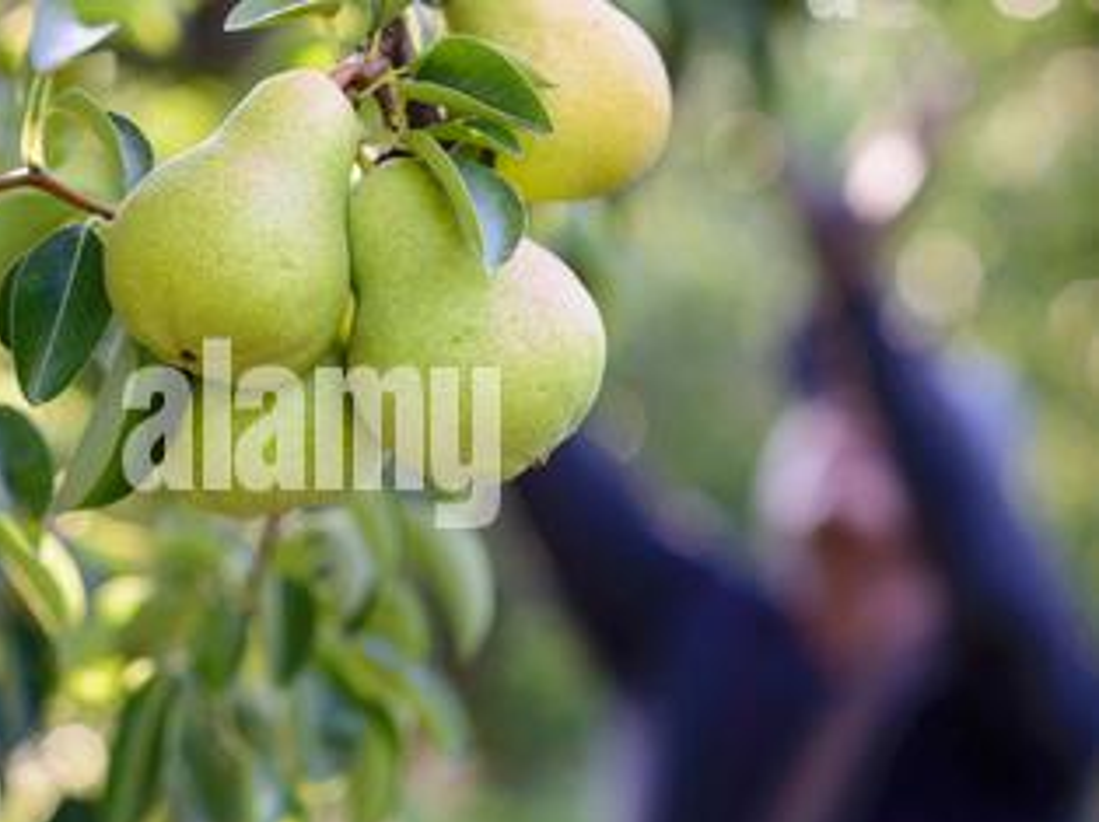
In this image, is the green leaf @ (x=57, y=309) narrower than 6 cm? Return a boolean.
True
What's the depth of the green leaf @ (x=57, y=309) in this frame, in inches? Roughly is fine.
Approx. 39 in
